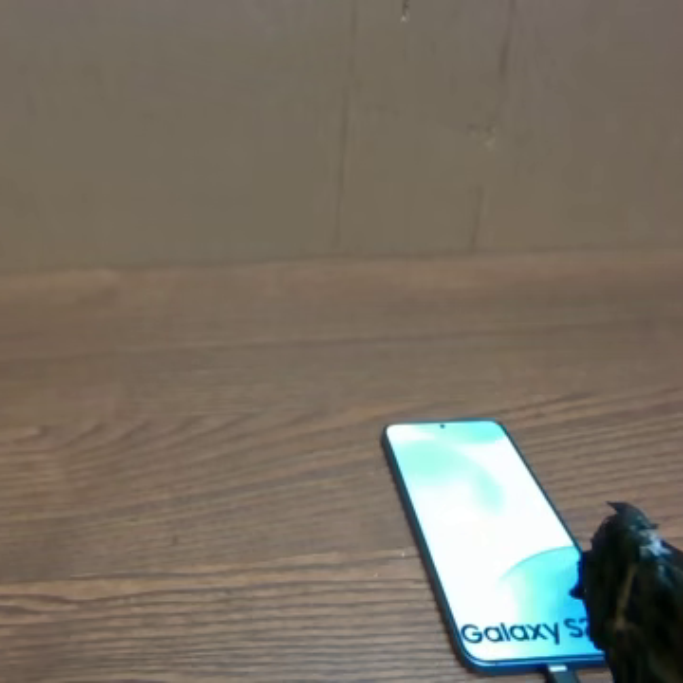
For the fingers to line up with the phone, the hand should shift 4.7 inches right.
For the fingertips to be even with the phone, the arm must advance 6.3 inches.
